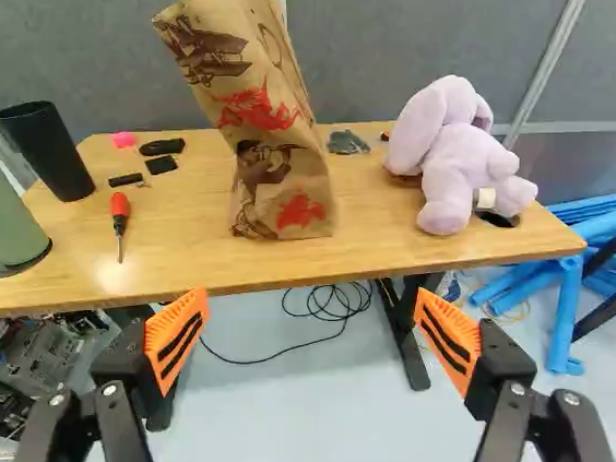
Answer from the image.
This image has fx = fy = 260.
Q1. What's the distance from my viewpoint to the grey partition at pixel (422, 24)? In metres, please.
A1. Around 0.822 m

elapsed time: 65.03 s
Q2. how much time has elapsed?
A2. 65.03 s

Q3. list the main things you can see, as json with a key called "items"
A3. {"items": ["wooden table", "brown paper bag with printed pictures", "lilac soft toy", "red-handled screwdriver", "black cup", "green cylindrical object", "small pink object", "small black objects", "black cable", "blue tubes", "orange and black gripper fingers"]}

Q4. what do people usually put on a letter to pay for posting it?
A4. a postage stamp

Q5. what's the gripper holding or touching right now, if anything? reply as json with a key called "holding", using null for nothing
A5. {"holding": null}

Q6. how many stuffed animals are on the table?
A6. just one

